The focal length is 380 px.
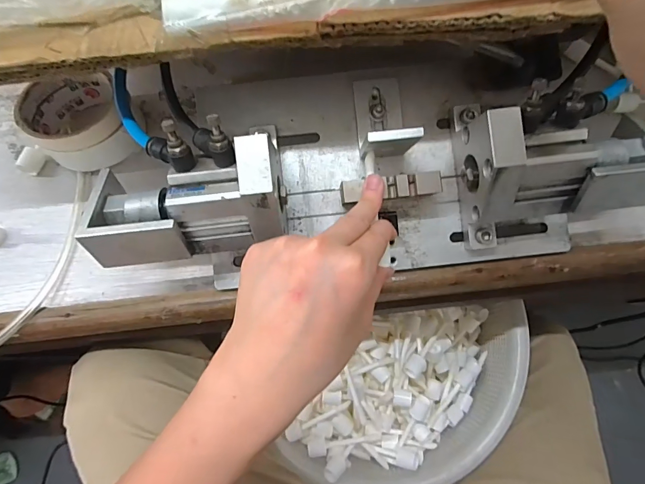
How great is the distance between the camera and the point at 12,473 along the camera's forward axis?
936 millimetres

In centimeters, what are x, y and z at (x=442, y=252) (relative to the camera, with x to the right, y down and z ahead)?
(9.5, 0.7, 29.9)

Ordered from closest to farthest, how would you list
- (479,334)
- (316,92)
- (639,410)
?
(316,92), (479,334), (639,410)

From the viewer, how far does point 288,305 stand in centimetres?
18.9

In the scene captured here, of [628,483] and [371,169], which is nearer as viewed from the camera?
[371,169]

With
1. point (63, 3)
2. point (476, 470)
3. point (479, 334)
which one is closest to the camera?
point (63, 3)

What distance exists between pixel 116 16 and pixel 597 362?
1.22 m

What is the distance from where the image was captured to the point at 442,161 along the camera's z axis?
0.964ft

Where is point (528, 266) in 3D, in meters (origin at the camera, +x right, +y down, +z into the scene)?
(0.165, 0.018, 0.303)

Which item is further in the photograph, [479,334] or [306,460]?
[479,334]

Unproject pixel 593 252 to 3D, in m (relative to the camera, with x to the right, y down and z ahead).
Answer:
(0.219, 0.007, 0.305)

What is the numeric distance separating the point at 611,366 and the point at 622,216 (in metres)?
0.86

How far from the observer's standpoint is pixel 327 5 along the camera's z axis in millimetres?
190

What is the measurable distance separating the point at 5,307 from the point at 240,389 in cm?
26.7

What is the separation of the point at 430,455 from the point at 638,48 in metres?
0.45

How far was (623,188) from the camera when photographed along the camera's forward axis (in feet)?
0.79

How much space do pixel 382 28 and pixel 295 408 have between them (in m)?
0.20

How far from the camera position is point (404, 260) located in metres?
0.30

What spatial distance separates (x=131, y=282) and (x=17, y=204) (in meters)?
0.14

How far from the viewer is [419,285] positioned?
306mm

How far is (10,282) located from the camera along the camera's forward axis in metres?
0.33

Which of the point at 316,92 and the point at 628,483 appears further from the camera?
the point at 628,483

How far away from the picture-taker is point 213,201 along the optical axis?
23.5 centimetres
